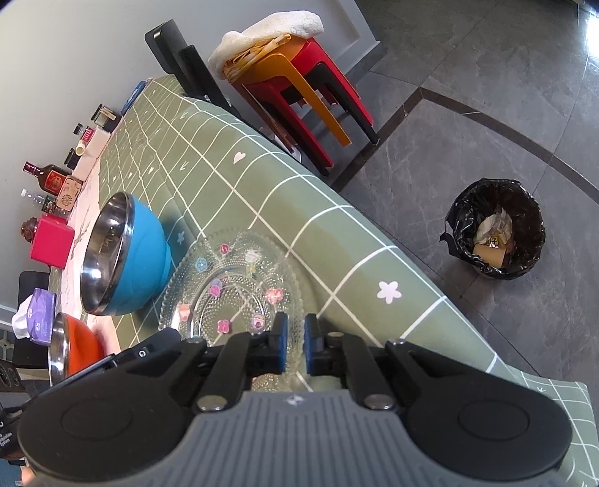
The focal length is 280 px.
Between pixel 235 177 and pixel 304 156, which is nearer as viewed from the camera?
pixel 235 177

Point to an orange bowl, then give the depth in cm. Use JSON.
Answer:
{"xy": [71, 348], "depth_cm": 24.9}

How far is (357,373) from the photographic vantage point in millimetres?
69

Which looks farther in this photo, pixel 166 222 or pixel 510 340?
pixel 510 340

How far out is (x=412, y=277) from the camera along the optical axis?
14.9cm

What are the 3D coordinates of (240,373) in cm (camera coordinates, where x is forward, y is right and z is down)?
(6.8, -1.5, 3.4)

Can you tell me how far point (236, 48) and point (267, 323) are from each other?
80.3 cm

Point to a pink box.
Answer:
(51, 242)

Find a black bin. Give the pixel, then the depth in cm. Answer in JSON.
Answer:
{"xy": [495, 233], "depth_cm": 60.8}

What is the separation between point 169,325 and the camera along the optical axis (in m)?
0.20

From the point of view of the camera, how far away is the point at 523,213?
533 mm

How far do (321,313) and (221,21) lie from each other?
1081 mm

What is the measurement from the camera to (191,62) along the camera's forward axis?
0.41 m

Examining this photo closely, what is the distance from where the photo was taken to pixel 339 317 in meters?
0.16

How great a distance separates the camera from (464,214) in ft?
2.10

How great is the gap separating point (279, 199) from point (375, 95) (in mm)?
1187

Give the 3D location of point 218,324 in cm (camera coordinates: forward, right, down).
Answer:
(18.5, -5.5, 5.5)

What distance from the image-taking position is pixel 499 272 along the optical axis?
530 millimetres

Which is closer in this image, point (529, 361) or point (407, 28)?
point (529, 361)

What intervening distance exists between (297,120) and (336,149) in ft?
1.02
